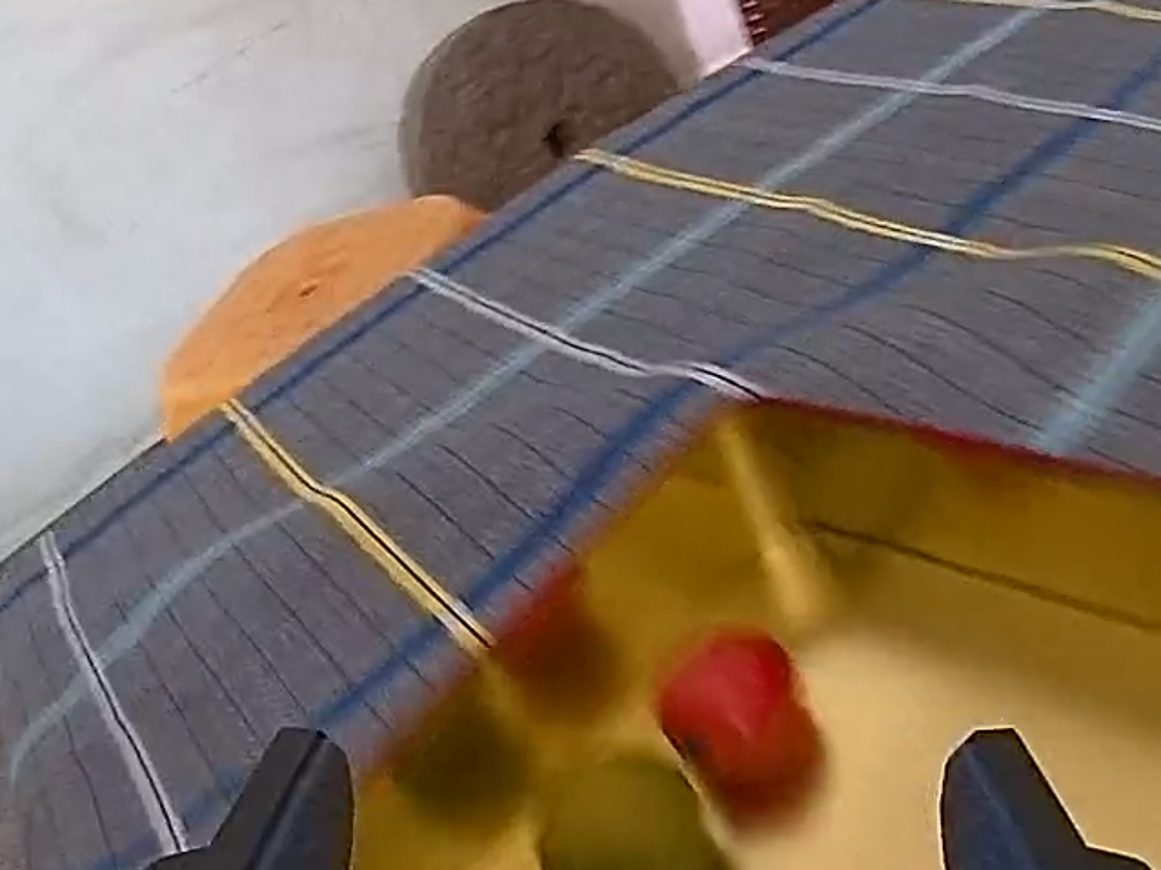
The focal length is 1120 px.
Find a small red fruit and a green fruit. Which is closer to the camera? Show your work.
Small red fruit: pixel (739, 716), depth ≈ 24.1 cm
Green fruit: pixel (636, 852), depth ≈ 21.3 cm
Comparison: 21.3 < 24.1
Answer: green fruit
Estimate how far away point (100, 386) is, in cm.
153.6
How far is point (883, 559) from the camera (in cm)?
28.1
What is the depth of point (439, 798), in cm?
23.9
